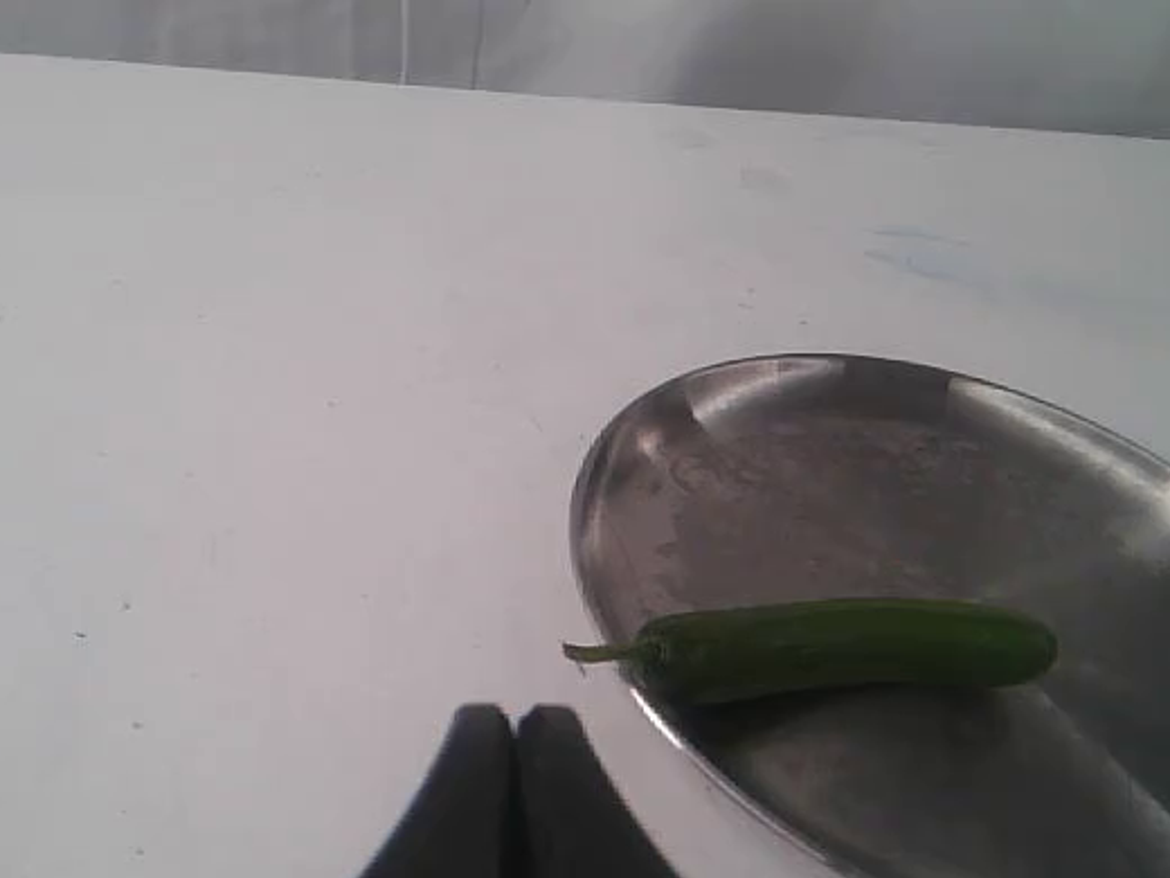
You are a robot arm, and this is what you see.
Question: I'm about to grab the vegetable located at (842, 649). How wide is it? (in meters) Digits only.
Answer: 0.025

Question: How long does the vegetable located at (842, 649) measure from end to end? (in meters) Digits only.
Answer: 0.133

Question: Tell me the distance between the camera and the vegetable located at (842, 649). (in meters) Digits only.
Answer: 0.301

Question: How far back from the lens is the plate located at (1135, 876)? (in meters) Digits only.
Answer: 0.277

